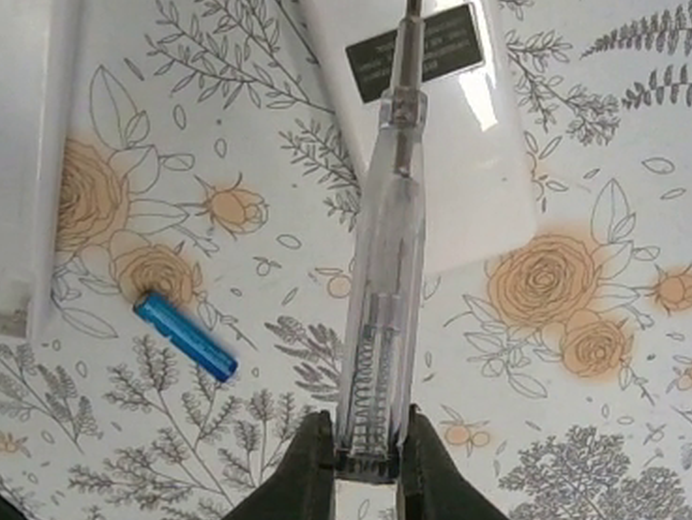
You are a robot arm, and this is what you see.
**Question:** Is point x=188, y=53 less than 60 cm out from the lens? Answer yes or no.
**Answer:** Yes.

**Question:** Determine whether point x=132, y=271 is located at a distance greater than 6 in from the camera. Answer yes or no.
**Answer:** Yes.

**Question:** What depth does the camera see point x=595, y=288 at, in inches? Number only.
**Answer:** 11.0

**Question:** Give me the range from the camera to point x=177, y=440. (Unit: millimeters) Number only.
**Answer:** 295

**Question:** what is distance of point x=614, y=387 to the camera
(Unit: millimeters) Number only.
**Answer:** 303

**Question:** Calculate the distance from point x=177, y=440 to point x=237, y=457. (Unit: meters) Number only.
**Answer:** 0.026

